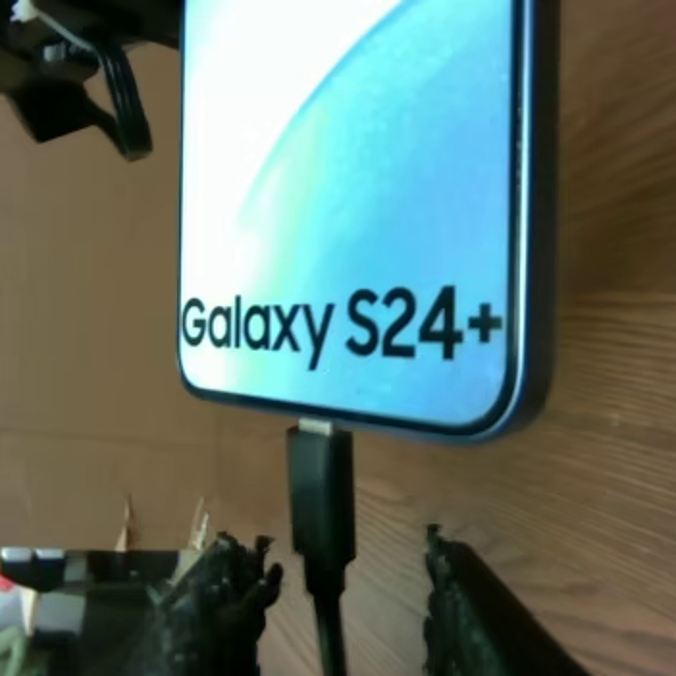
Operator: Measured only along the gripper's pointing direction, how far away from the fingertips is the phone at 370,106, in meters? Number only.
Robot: 0.017
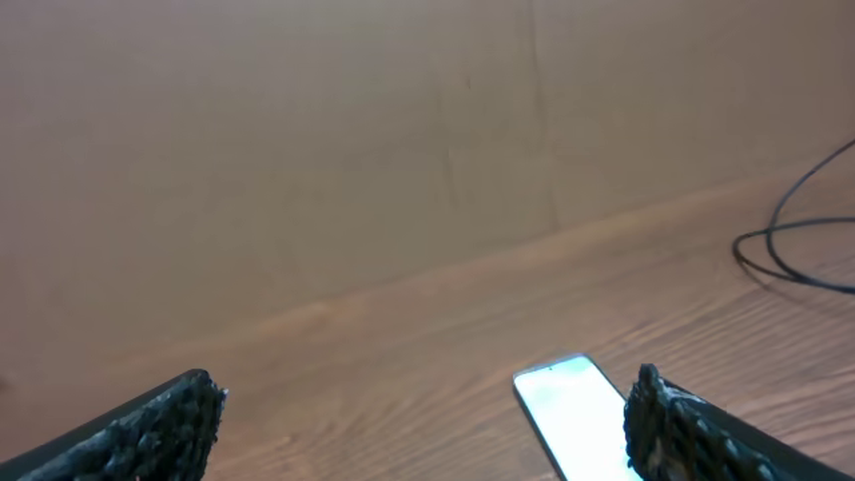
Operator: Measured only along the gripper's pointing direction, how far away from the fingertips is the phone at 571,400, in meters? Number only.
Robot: 0.195
